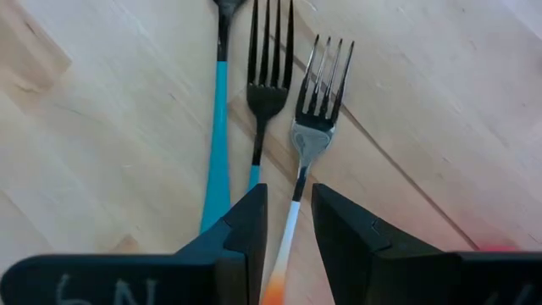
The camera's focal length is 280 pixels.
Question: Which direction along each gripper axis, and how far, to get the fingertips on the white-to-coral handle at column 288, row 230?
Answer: Left: 0.1 centimeters / down: 3.7 centimeters / forward: 2.9 centimeters

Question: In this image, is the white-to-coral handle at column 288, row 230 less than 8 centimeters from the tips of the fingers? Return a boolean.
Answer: True

